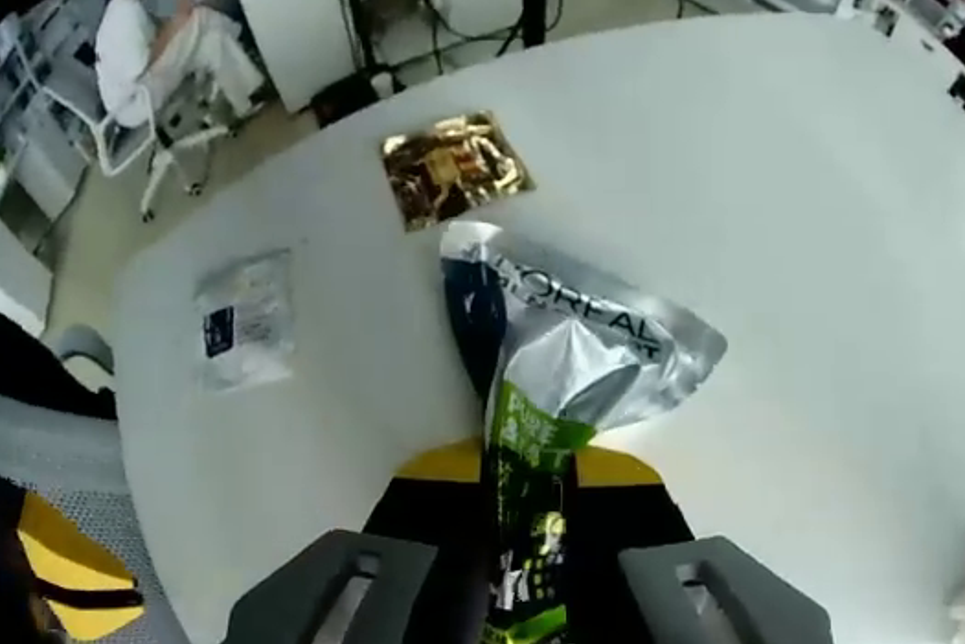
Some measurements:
Operator: Would the gold foil packet make it through a 1.2 inches-wide passage? (yes/no)
Robot: no
Operator: Estimate the distance between the camera and the gold foil packet. (in inches)
Robot: 7.2 inches
